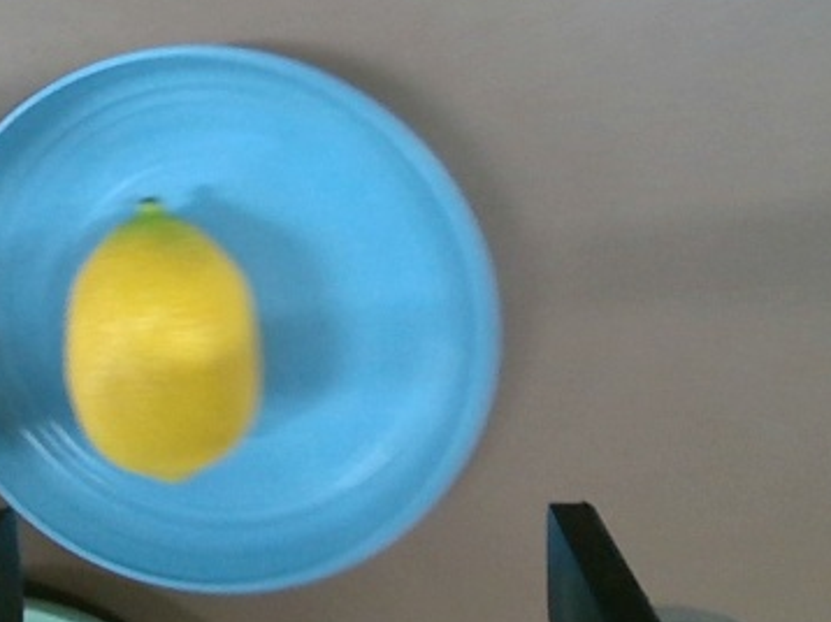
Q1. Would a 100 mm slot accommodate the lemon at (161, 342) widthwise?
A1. yes

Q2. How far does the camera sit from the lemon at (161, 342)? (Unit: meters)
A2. I'd say 0.274 m.

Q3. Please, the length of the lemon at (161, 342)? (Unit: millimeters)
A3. Around 88 mm, longest side.

